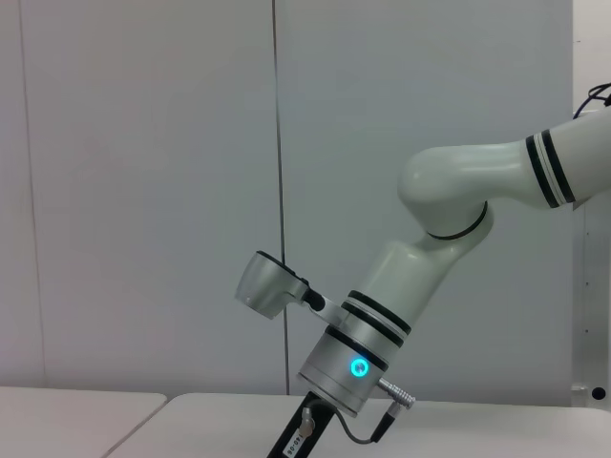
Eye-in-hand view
**Question:** Of the two, pixel (400,288) and pixel (561,27), which one is farther back?
**Answer:** pixel (561,27)

**Question:** What is the distance between the camera and pixel (389,166)?
**Answer:** 75.0 cm

**Question:** How far into the scene is pixel (371,249), counting from the camera?
**Answer:** 77.1 cm

**Question:** What depth would a depth sensor at the camera report for pixel (233,175)?
**Answer:** 79.1 cm

**Question:** If I'm looking through this camera, how far away is pixel (495,276)?
**Answer:** 74.5 cm

**Question:** Taking 40 cm as the threshold, is pixel (329,235) beyond it from the camera?
**Answer:** yes

